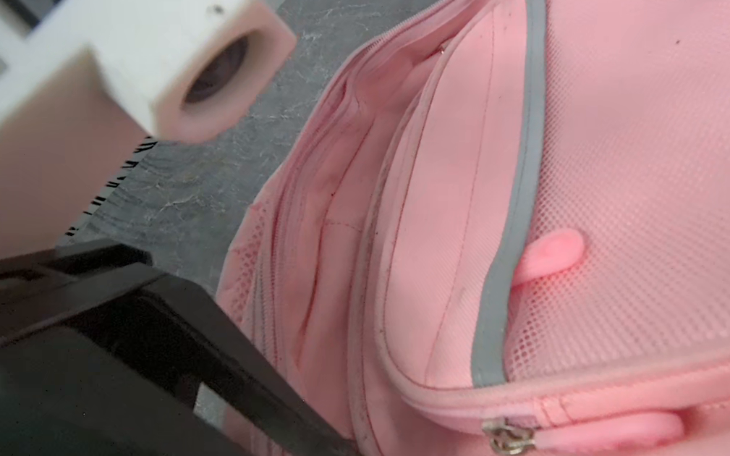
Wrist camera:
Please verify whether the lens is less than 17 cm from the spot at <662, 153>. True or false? true
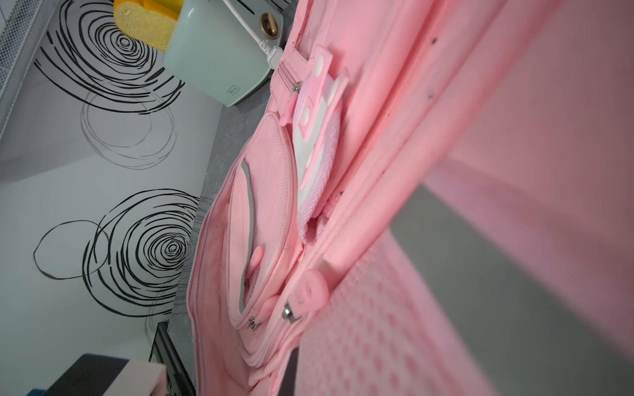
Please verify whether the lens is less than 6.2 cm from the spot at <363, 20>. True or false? false
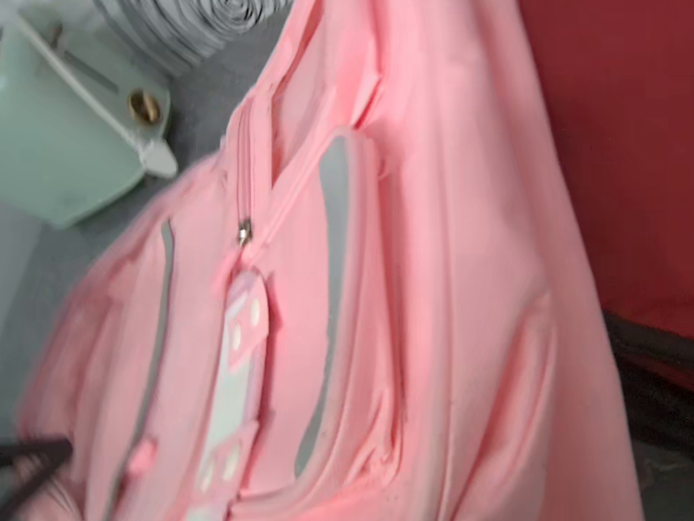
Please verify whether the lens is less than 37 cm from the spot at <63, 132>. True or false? false
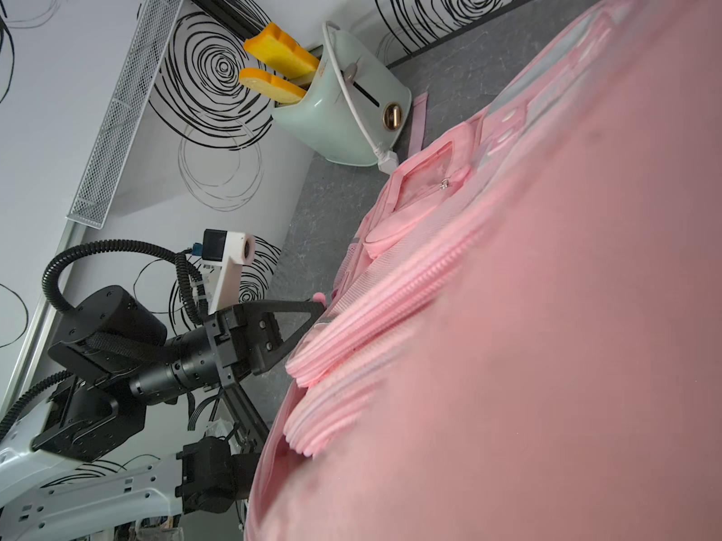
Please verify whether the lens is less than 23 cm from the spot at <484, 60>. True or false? false
